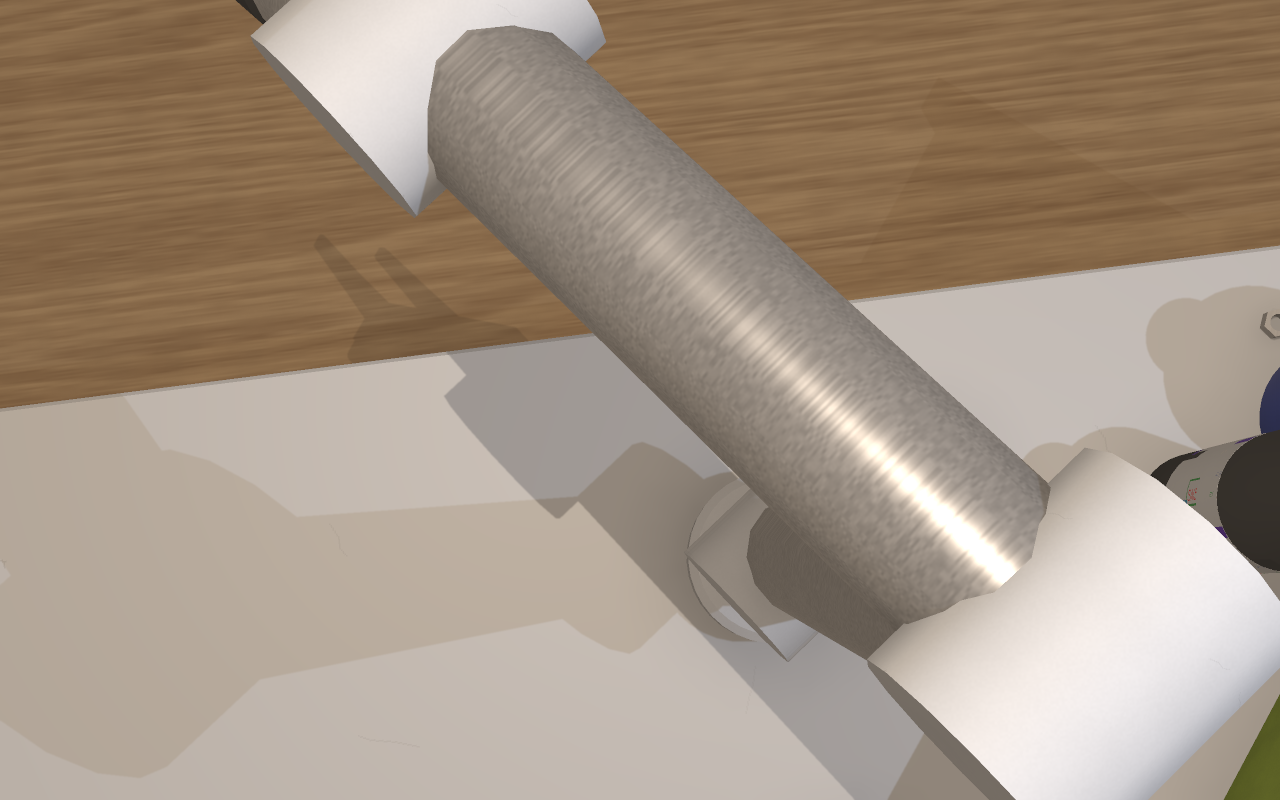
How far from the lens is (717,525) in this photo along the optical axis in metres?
0.696

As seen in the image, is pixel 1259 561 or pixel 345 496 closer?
pixel 1259 561

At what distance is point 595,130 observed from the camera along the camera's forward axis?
0.401 meters

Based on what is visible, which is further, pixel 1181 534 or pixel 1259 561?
pixel 1259 561

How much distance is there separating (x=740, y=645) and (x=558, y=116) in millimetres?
471

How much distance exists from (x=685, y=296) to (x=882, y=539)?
7.0 cm

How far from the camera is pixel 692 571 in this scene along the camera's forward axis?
2.627 feet

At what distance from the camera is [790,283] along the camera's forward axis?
1.260ft

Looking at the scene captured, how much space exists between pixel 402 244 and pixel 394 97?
1.221 meters

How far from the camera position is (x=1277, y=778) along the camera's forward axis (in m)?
0.776

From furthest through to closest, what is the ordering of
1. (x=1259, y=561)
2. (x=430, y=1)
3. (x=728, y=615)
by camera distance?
(x=728, y=615) → (x=1259, y=561) → (x=430, y=1)

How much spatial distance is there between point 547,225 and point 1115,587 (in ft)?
0.499

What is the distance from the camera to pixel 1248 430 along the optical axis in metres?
0.842

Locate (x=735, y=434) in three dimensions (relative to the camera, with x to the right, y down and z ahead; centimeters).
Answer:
(2.1, 0.8, 38.2)

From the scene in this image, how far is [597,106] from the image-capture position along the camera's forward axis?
0.405 m

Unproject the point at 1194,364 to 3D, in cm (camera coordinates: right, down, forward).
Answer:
(27.5, -1.8, 84.5)

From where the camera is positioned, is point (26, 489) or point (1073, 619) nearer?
point (1073, 619)

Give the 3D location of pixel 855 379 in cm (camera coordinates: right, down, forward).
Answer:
(4.7, -0.4, 37.2)

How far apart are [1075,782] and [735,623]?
460 millimetres

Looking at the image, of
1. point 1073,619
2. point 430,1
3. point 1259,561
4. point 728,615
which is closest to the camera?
point 1073,619

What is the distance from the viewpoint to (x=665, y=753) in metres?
0.823

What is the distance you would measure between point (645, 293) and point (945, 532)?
0.087 m

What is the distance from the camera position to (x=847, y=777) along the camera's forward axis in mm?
822
